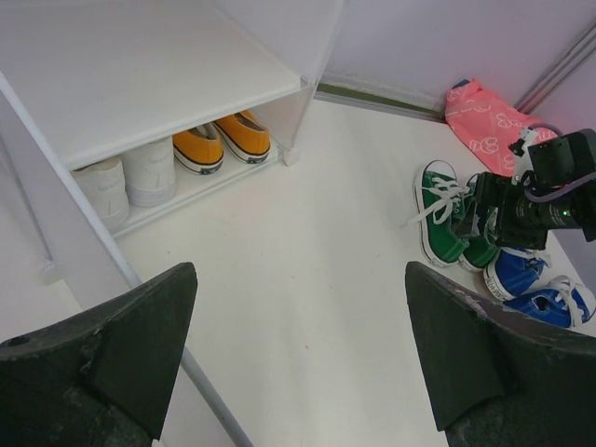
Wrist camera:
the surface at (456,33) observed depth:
813 millimeters
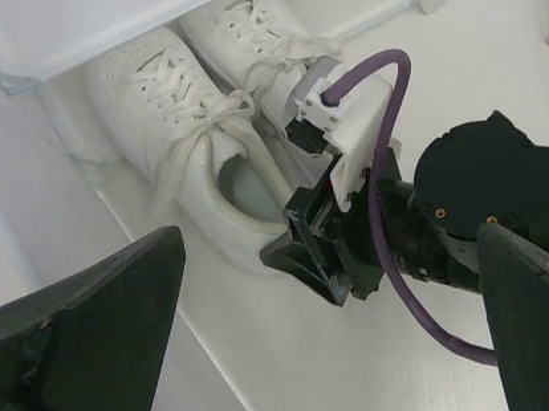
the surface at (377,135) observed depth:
277 millimeters
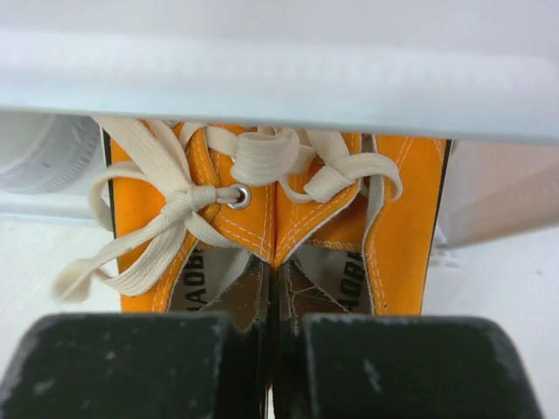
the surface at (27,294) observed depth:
217 millimeters
